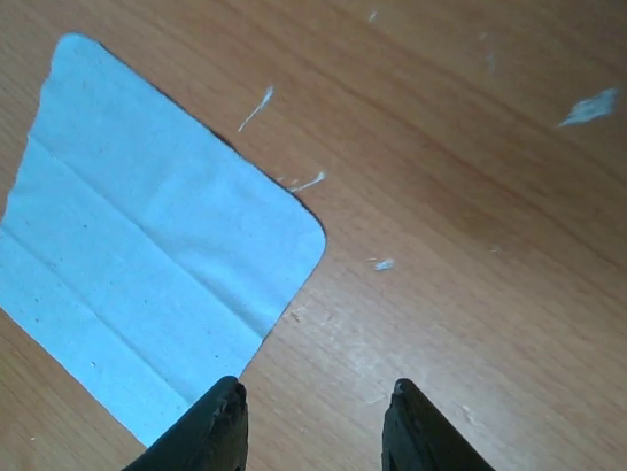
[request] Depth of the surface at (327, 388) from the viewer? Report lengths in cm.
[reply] 16.2cm.
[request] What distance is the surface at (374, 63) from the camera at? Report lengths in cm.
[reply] Looks like 13.4cm.
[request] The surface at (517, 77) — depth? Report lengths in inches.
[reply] 4.8in from the camera.
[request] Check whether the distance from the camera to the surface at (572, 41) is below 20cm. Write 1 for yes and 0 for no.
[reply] 1
